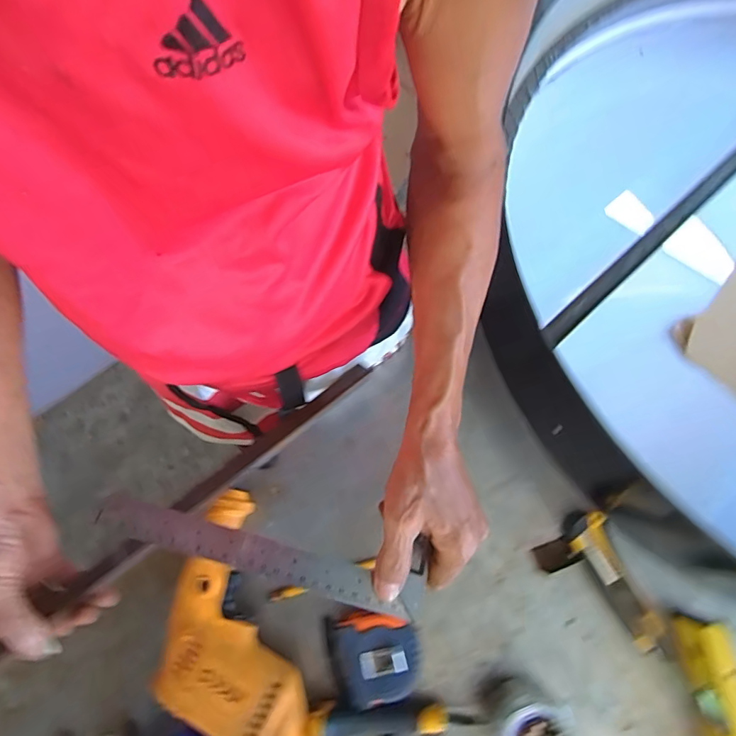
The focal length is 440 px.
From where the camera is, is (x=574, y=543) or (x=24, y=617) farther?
(x=574, y=543)

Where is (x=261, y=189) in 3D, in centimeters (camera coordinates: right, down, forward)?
(-5.7, -9.5, 23.7)

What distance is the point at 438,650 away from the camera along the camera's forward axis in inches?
17.76

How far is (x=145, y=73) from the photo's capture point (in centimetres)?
15.8

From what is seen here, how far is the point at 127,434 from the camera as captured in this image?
1306 mm

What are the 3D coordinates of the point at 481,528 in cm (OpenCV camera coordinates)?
(8.4, 11.8, 32.6)

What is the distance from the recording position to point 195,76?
16.3 centimetres

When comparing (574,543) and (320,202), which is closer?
(320,202)

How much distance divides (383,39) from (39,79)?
0.403 feet

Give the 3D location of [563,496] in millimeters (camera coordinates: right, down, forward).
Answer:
(221, 145, 500)

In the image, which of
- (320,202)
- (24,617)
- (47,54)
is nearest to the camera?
(47,54)

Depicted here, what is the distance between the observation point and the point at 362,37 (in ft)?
0.546

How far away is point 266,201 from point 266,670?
417 mm

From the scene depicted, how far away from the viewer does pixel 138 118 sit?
0.569 feet

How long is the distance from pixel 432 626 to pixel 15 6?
0.523 metres

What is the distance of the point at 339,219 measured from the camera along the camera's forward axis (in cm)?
29.1

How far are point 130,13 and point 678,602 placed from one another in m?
0.657

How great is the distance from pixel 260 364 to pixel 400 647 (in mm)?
305

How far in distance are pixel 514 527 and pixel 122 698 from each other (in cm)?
45.2

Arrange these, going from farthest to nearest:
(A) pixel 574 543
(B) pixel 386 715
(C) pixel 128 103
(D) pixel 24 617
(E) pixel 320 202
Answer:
1. (A) pixel 574 543
2. (B) pixel 386 715
3. (D) pixel 24 617
4. (E) pixel 320 202
5. (C) pixel 128 103

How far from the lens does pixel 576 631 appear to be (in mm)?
465

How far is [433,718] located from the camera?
1.398 feet
